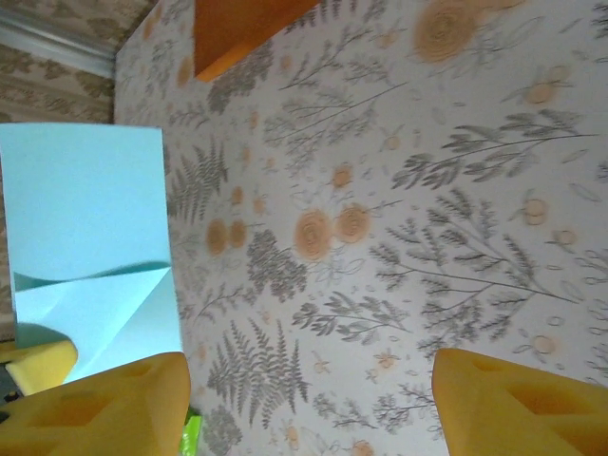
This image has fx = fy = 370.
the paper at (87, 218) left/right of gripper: left
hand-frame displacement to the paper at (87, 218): left 0.140 m, down 0.023 m, forward 0.147 m
